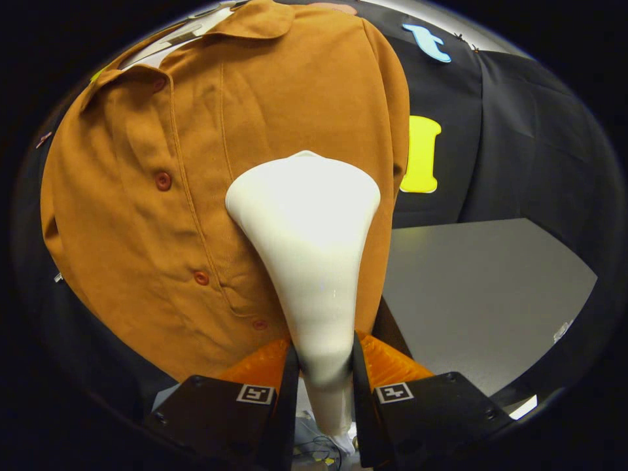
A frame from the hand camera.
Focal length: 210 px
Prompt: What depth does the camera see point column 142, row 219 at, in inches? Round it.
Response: I'd estimate 5 in.

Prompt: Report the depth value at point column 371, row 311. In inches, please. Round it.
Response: 8 in.

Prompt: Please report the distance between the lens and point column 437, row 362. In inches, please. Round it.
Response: 5 in, roughly.

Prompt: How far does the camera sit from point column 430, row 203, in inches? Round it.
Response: Depth: 30 in.

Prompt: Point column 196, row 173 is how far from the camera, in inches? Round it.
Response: Depth: 5 in.

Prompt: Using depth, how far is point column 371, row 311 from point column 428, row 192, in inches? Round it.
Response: The distance is about 27 in.

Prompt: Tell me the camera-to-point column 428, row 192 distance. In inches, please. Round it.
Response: The depth is 28 in.

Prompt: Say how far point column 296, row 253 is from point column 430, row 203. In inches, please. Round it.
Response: About 32 in apart.

